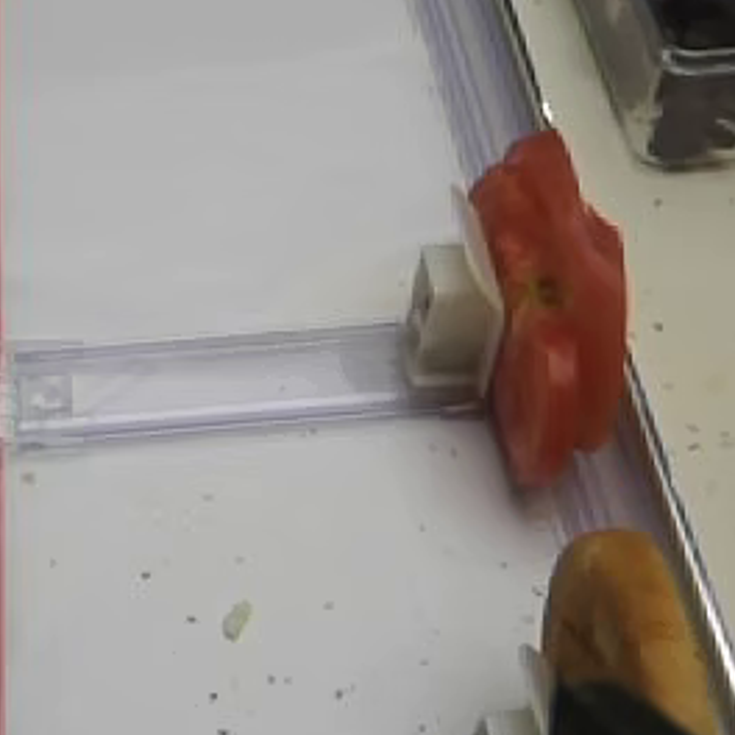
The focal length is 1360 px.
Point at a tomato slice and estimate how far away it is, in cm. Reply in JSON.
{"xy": [535, 377], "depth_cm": 35.0}
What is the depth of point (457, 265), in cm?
37.2
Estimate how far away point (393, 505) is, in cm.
38.4
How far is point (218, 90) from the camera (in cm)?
48.1
